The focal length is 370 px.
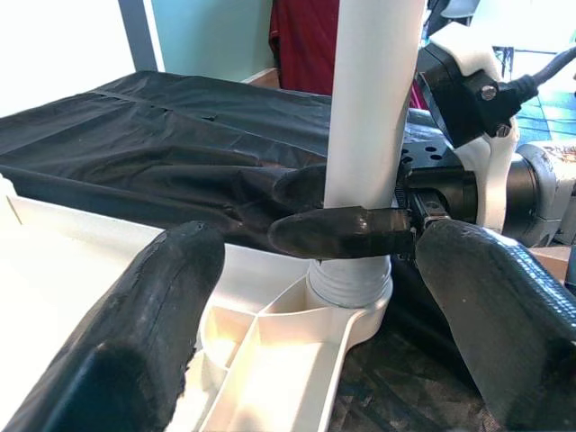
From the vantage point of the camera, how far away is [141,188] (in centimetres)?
31.6

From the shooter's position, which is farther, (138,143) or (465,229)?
(138,143)

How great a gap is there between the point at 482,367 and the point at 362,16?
123 mm

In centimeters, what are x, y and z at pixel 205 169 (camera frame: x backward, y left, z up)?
(-33.1, 7.8, 4.0)

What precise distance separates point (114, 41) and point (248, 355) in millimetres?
655

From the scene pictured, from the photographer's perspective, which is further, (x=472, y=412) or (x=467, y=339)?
(x=472, y=412)

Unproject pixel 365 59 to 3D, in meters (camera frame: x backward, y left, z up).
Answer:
(-0.143, -0.029, 0.060)

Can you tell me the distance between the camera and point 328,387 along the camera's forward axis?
179 mm

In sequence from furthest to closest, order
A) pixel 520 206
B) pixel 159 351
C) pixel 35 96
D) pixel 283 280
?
1. pixel 35 96
2. pixel 283 280
3. pixel 520 206
4. pixel 159 351

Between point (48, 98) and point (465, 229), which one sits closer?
point (465, 229)

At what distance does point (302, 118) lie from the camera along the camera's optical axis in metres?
0.486

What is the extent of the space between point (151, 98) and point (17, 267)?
0.361 metres

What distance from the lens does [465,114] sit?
144 millimetres

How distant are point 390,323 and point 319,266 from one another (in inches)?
2.50

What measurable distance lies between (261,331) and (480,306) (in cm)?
14.1

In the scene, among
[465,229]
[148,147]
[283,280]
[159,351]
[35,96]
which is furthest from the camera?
[35,96]

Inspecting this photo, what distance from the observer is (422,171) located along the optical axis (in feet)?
0.545

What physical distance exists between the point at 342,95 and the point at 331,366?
13.3cm

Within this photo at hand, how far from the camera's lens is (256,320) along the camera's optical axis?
189mm

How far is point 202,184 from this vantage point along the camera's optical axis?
318 mm

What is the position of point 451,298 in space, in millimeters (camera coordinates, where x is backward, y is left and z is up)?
(-84, -37, -19)

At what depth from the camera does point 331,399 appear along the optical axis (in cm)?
16.5

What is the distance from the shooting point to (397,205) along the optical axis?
0.584 ft
